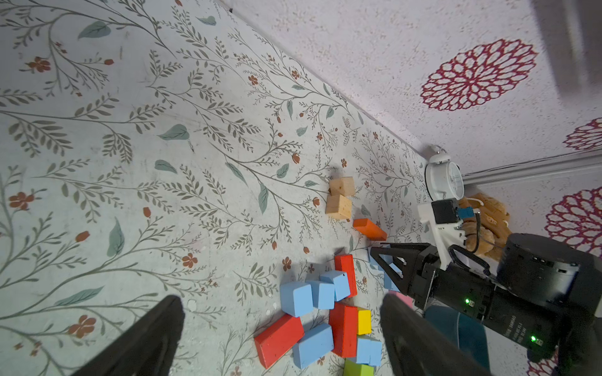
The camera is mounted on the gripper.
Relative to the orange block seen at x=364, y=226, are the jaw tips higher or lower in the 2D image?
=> lower
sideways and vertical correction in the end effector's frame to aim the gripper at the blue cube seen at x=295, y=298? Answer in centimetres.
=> right 1.2 cm, down 14.4 cm
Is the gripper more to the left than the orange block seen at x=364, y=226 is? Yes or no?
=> yes
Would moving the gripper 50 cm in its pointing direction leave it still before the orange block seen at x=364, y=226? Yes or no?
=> no
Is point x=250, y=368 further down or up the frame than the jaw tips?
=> down
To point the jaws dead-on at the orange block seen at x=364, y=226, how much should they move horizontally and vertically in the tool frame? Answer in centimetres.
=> right 14.0 cm, down 14.0 cm
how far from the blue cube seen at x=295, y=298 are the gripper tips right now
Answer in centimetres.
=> 18.2 cm
